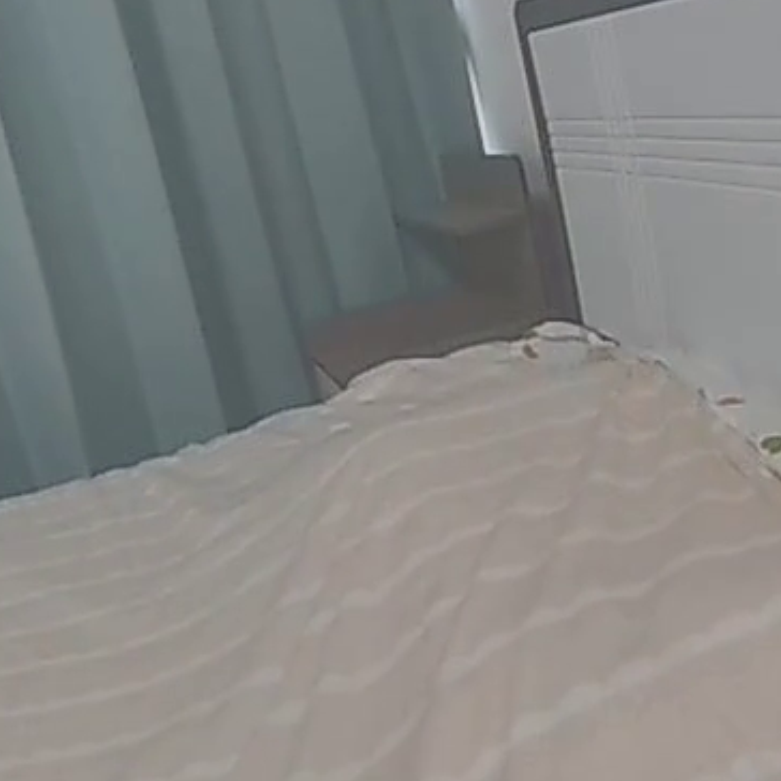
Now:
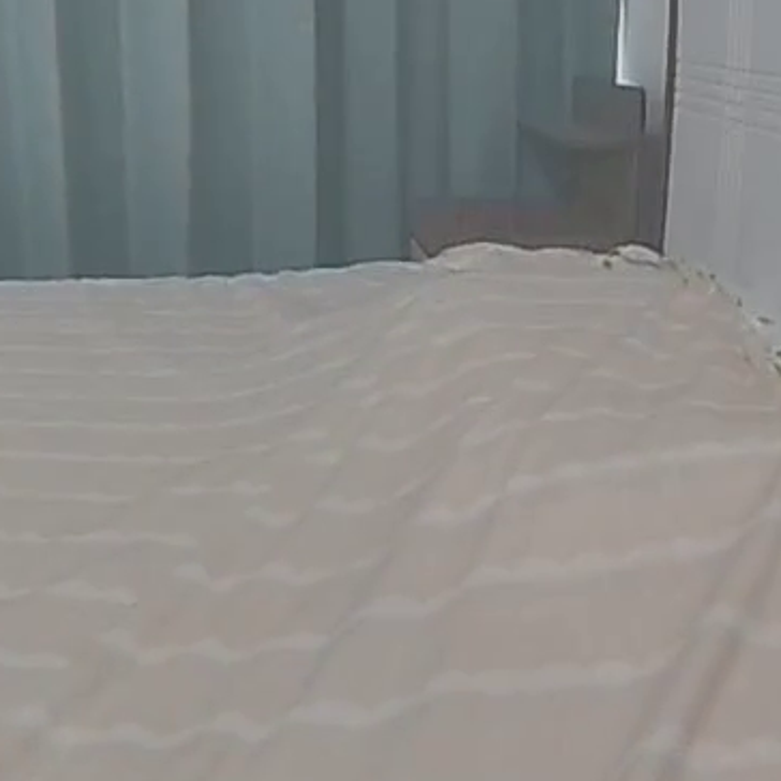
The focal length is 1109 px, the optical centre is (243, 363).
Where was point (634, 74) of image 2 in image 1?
[501, 141]
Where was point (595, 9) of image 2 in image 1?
[443, 83]
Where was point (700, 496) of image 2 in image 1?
[747, 690]
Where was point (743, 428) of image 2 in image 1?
[768, 579]
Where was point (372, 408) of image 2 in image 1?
[325, 631]
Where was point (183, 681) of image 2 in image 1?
out of view
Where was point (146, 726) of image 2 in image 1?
out of view
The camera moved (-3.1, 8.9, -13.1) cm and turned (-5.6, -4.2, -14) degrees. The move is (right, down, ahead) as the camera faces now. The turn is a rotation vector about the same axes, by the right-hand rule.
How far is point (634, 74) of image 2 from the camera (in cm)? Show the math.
Same point in image 1: (501, 141)
Lens distortion: too large to triangulate
Depth by eye ≈ 171.9 cm
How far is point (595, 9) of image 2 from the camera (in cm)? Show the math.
Same point in image 1: (443, 83)
Lens distortion: too large to triangulate
Depth by eye ≈ 177.4 cm
